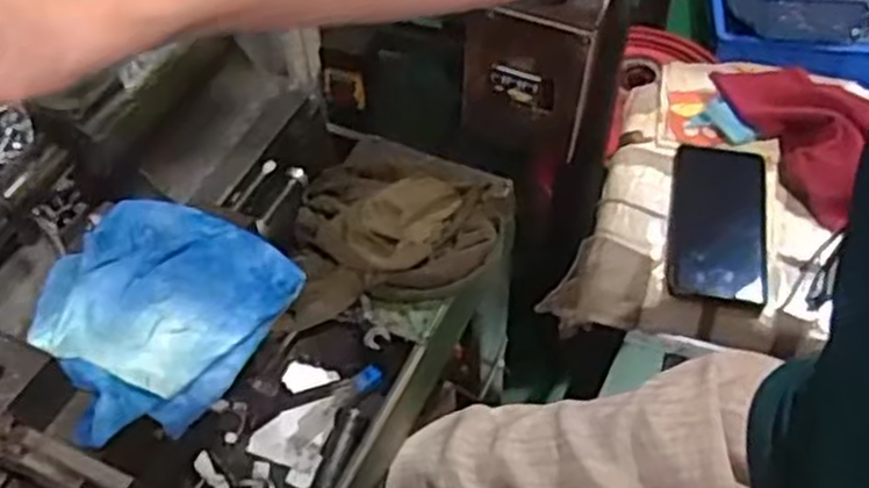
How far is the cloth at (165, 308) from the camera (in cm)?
42.6
